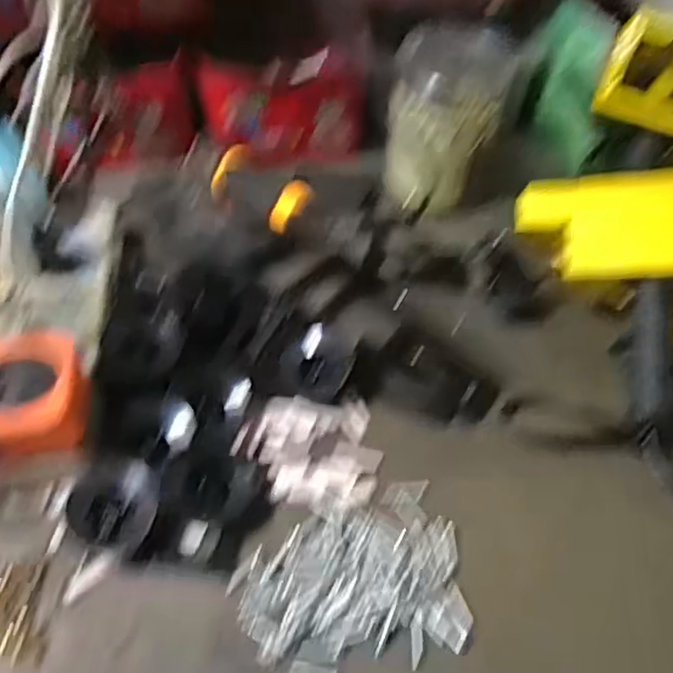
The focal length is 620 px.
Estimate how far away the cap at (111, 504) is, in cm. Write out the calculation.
Endpoints: (65, 505), (157, 504)
Actual size ≈ 5.0 cm
Apparent size = √((157 - 65)² + (505 - 504)²) = 92 px
Distance = focal length · actual size / apparent size = 620 · 5.0 / 92 = 33.7 cm
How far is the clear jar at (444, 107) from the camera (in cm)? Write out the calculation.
Endpoints: (463, 23), (434, 215)
Actual size ≈ 15.2 cm
Apparent size = √((463 - 434)² + (215 - 23)²) = 194 px
Distance = focal length · actual size / apparent size = 620 · 15.2 / 194 = 48.6 cm
